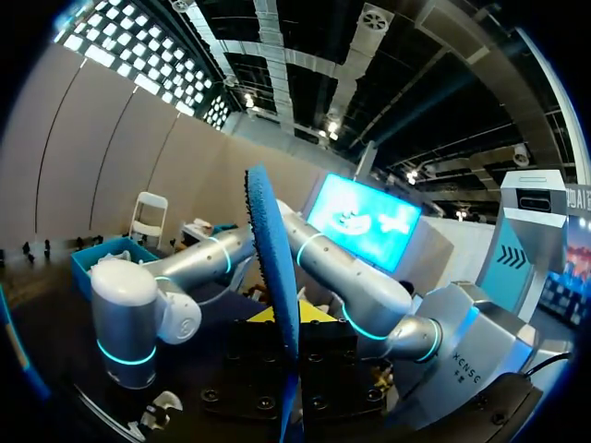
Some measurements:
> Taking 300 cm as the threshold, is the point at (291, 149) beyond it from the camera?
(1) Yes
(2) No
1
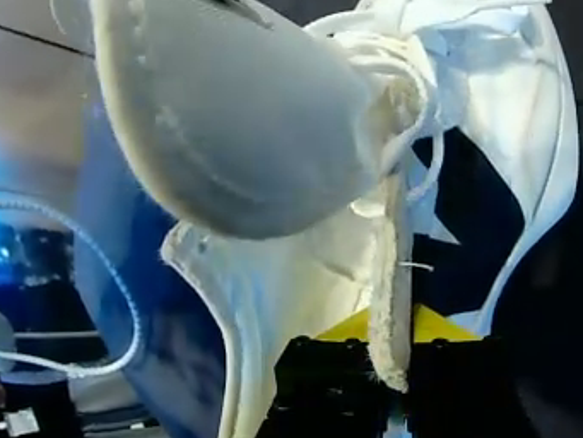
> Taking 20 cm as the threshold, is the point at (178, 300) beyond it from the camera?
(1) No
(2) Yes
2
